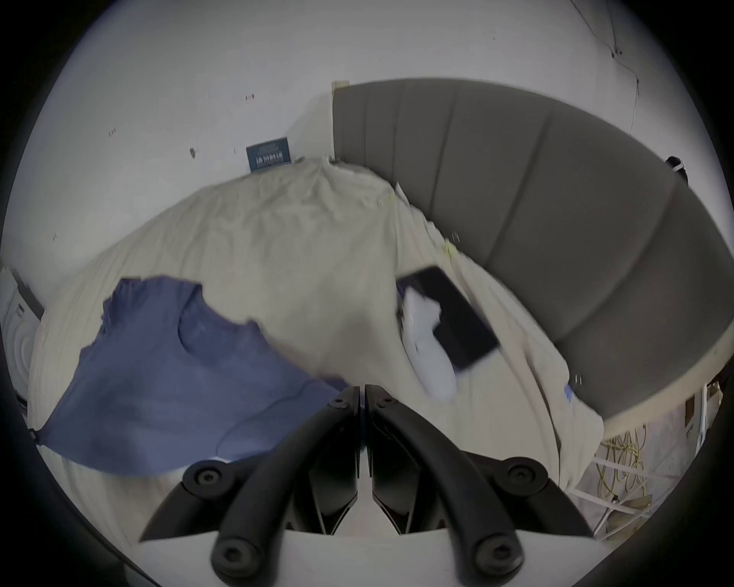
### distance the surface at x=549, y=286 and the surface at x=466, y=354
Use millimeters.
Around 140 millimeters.

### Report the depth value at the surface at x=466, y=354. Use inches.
The surface at x=466, y=354 sits about 9 inches away.

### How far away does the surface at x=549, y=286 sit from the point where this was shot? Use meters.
About 0.21 meters.

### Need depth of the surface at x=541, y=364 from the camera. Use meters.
Roughly 0.21 meters from the viewpoint.

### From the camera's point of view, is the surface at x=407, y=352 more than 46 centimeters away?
nope

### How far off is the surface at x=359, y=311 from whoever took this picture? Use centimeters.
Approximately 28 centimeters.

